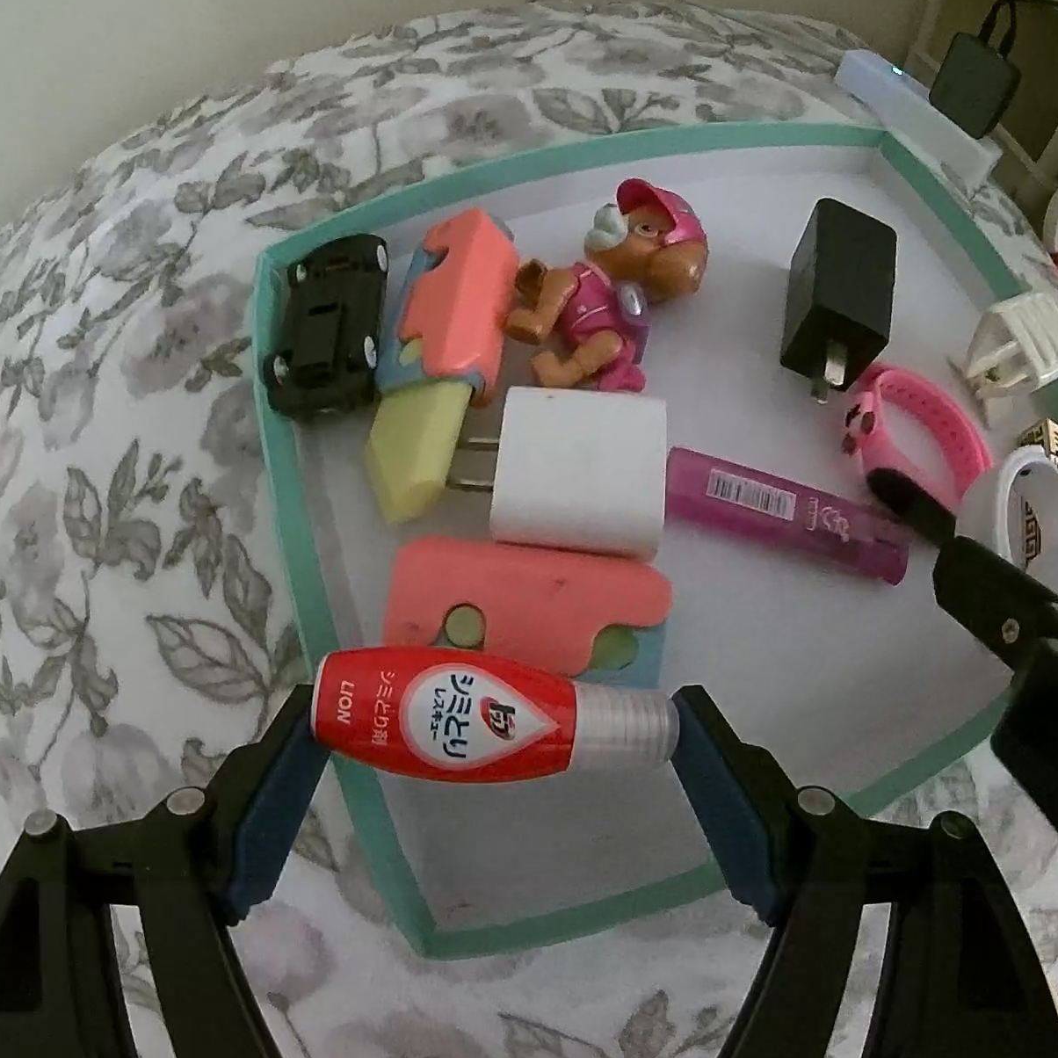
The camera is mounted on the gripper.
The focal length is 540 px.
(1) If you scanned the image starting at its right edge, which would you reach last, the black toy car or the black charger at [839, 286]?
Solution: the black toy car
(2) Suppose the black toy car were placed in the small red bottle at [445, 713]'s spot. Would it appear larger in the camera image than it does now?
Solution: yes
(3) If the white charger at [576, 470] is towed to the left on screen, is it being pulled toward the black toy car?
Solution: yes
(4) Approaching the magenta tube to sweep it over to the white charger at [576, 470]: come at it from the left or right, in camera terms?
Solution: right
